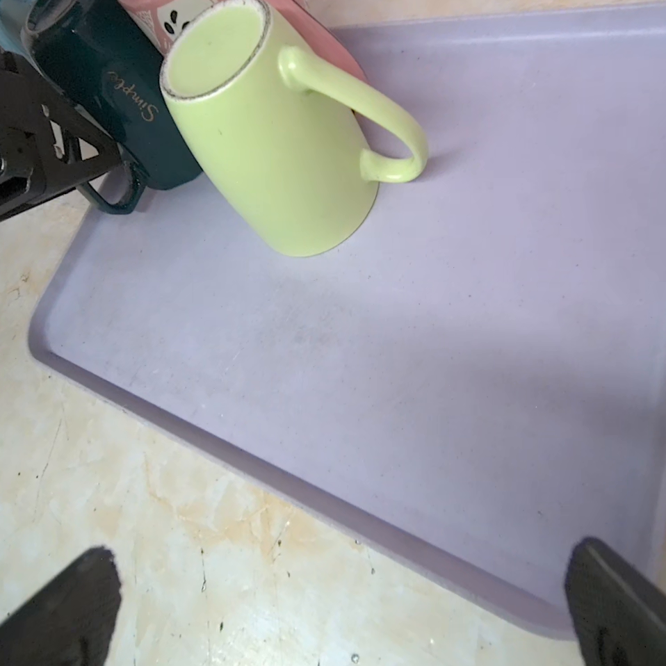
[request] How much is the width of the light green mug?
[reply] 0.08 m.
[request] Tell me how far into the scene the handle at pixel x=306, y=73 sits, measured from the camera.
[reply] 0.20 m.
